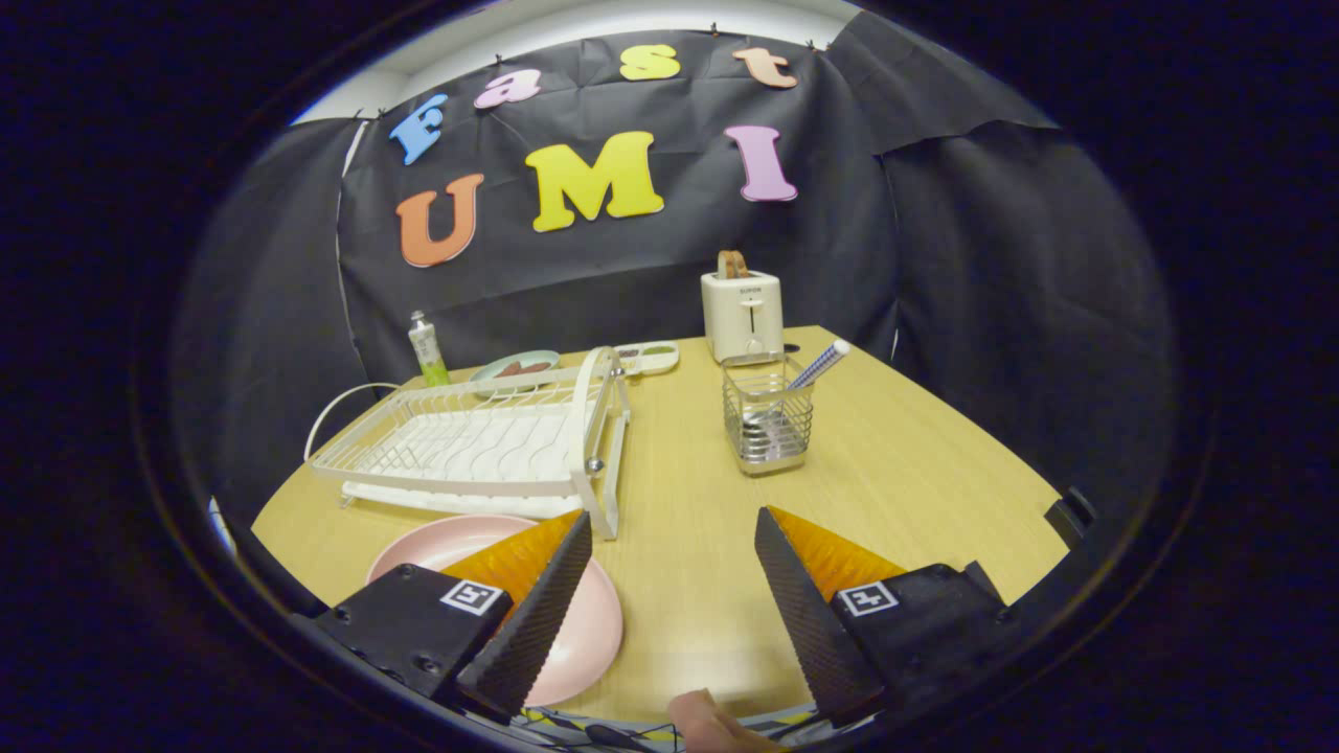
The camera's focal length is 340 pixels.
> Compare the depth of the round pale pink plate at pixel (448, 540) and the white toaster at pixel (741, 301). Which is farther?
the white toaster
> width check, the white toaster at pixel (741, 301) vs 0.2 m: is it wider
no
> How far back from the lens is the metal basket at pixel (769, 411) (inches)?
about 11.7 in
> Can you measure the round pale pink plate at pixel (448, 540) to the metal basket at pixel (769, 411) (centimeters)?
about 33.4 cm
